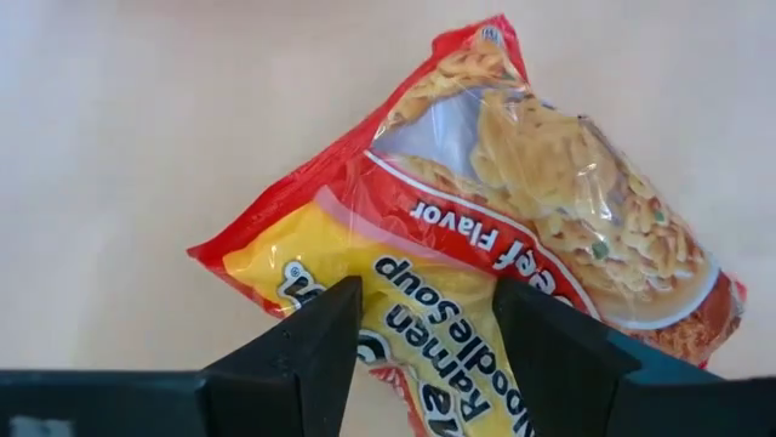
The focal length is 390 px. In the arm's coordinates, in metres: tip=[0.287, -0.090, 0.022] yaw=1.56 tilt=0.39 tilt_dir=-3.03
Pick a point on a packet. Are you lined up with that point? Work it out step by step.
Packet: pixel (509, 208)
Going straight down, the gripper lands at: (427, 291)
Offset right in the picture ≈ 0.021 m
Offset up in the picture ≈ 0.022 m
Picture right, in the arm's axes = (cos(yaw), sin(yaw)) = (cos(1.56), sin(1.56)) = (0.011, 1.000)
Picture up, in the arm's axes = (-sin(yaw), cos(yaw)) = (-1.000, 0.011)
Move = offset right × picture right + offset up × picture up = 0.021 × (0.011, 1.000) + 0.022 × (-1.000, 0.011) = (-0.022, 0.021) m
Goal = tip + move = (0.287, -0.090) + (-0.022, 0.021) = (0.265, -0.069) m
Distance to move = √((-0.022)² + 0.021²) = 0.030 m
Lined up (within 0.02 m)? 0.030 ≥ 0.02, so no
